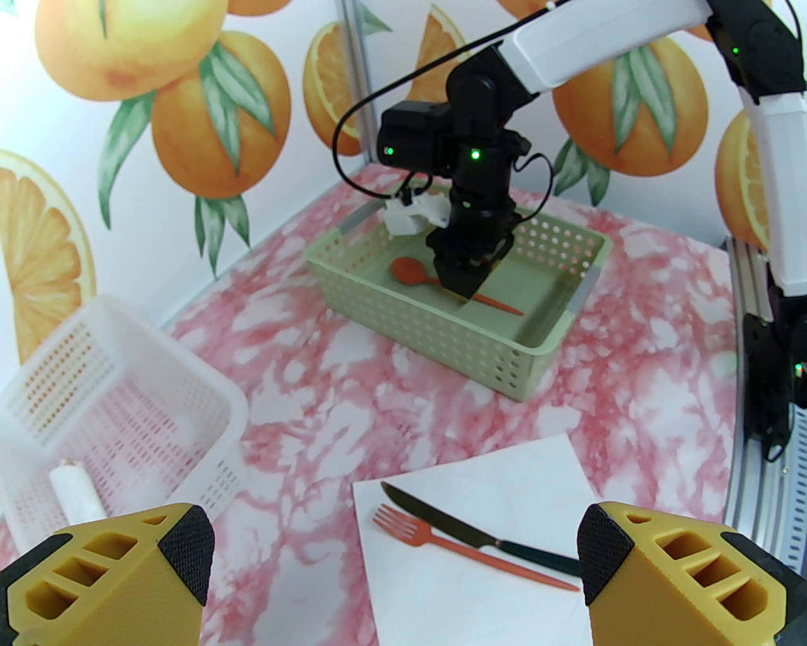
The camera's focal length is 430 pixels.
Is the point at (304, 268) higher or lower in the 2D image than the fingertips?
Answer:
higher
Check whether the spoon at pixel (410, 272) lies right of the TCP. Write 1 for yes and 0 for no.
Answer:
1
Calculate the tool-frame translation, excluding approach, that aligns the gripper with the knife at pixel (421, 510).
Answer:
right: 3.5 cm; down: 20.2 cm
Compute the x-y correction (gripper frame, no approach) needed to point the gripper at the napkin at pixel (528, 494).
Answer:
right: 12.5 cm; down: 19.2 cm
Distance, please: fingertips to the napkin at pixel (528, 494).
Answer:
27.8 cm
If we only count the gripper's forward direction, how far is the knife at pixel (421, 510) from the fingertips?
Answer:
16.0 cm
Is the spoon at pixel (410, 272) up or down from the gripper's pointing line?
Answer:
down
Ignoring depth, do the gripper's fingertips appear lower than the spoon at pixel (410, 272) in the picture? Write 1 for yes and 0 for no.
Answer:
1
